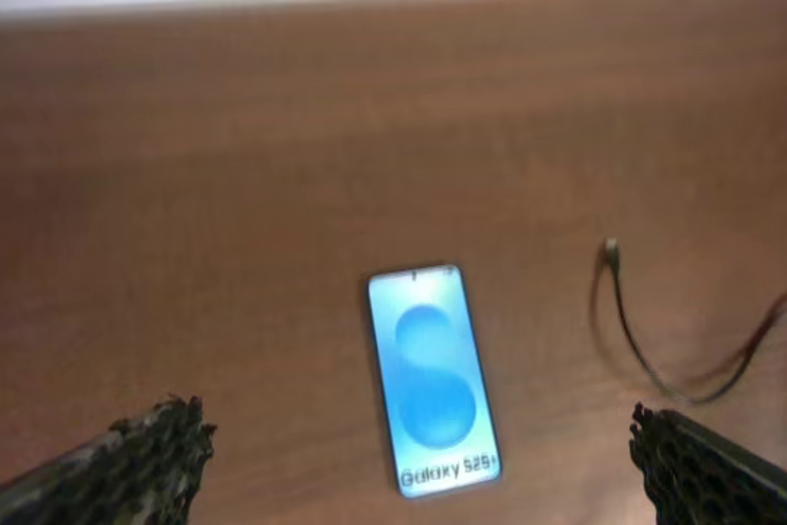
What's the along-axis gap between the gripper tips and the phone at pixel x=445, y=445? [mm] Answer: Around 174 millimeters to go.
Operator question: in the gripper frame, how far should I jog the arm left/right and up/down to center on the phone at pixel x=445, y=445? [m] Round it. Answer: Shift 0.01 meters right and 0.19 meters down.
